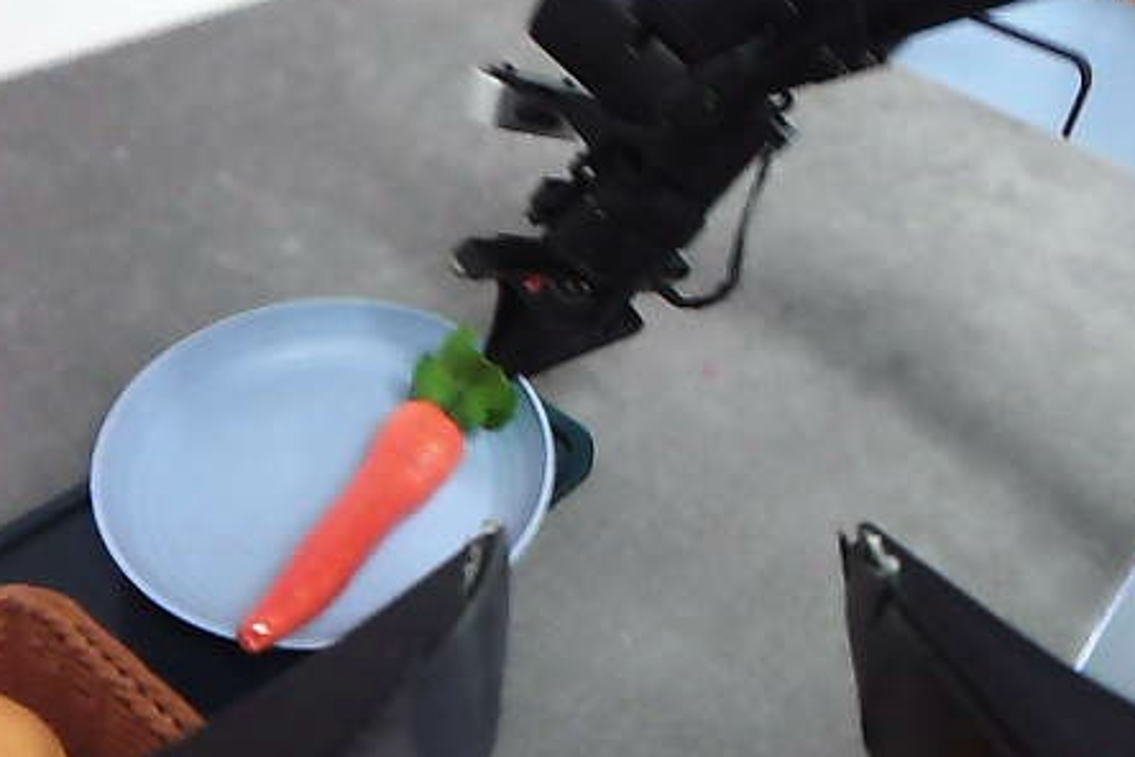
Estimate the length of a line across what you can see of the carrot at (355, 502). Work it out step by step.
Real size ≈ 17.9 cm
Opposite edges: (244, 620), (489, 363)
Size in pixels = √((489 - 244)² + (620 - 363)²) = 355 px
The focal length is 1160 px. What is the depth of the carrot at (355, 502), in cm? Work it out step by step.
Depth = focal length × real size / size in pixels = 1160 × 17.9 / 355 = 58.5 cm
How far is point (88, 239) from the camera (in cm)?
70.3
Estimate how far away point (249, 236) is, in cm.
72.9
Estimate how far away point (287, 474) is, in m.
0.58
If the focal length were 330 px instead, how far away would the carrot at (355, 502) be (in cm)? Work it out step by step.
Depth = focal length × real size / size in pixels = 330 × 17.9 / 355 = 16.6 cm
